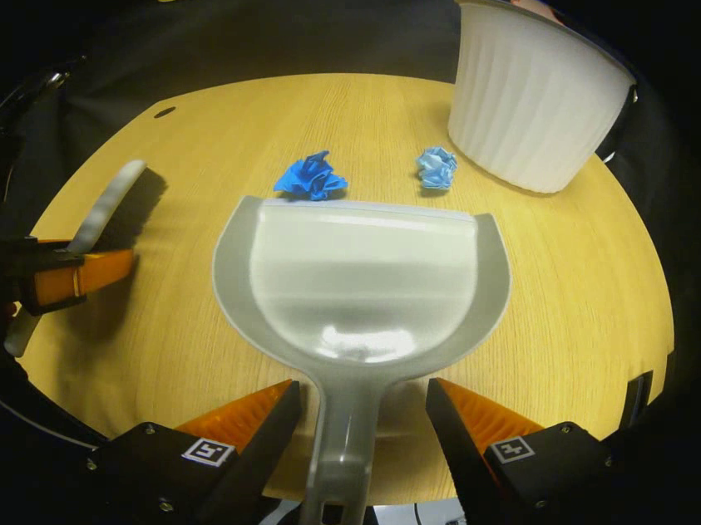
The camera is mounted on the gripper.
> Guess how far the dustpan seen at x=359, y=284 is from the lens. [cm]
19 cm
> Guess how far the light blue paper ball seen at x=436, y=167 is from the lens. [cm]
23 cm
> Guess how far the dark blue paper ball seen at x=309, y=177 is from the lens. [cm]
22 cm
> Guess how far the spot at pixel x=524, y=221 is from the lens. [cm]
23 cm
